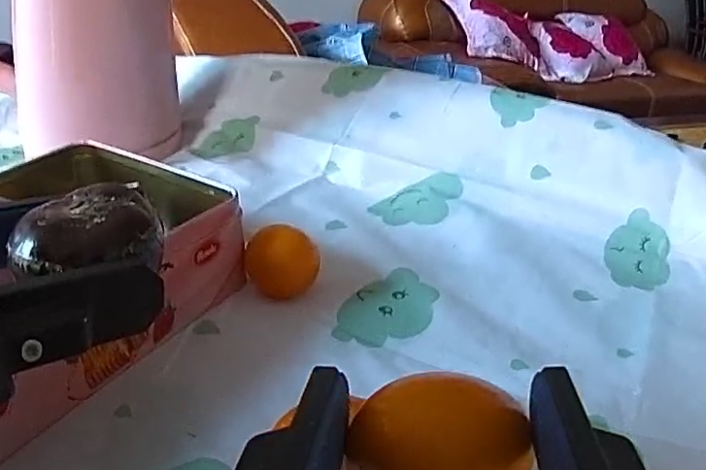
If you pull the tall pink kettle toward the centre of the photo, on which side of it are you, left or right?
right
A time-of-flight sensor at the camera times light round trips. Which gives the shorter round trip: the small orange at (280,255) or the large orange at (436,444)?
the large orange
With x increasing to the right across the image, is the x-coordinate of the small orange at (280,255) less than that of the tall pink kettle?
no
Suppose the wrist-camera picture is spun 180 degrees. Of the large orange at (436,444) or the tall pink kettle, which ends up closer to the image's top?
the large orange
If the large orange at (436,444) is tapped gently on its left side as the camera sees it, so it shifts a bit, are the small orange at (280,255) and the large orange at (436,444) closer together or further apart afterwards?
further apart
If someone denied that the large orange at (436,444) is nearer the camera than the tall pink kettle, would they be right or wrong?
wrong
